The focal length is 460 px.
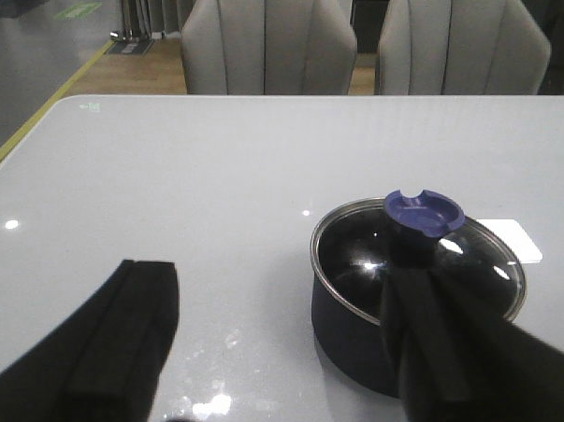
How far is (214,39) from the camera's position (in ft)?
4.03

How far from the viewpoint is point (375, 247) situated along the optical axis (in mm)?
382

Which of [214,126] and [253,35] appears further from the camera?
[253,35]

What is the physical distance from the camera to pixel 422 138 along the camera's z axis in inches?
30.09

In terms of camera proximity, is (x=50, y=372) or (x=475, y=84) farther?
(x=475, y=84)

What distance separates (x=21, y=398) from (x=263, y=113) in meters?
0.79

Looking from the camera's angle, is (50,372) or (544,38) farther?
(544,38)

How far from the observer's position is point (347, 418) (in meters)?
0.37

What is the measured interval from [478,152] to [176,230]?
1.597 ft

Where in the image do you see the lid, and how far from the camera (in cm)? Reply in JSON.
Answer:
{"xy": [356, 256], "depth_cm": 38.1}

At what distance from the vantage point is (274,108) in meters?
0.85

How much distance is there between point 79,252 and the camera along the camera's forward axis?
51.1 centimetres

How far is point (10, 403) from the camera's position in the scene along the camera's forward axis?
0.218ft

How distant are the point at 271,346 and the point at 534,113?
0.73 m

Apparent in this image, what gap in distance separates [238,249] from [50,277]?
195 mm

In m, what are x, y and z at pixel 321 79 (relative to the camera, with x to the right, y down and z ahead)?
(0.112, -0.374, 1.288)

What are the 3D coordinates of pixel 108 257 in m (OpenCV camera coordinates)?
(-0.190, 0.050, 0.507)

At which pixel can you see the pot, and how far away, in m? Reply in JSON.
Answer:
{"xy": [347, 330], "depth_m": 0.357}

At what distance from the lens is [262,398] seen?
37.8 centimetres
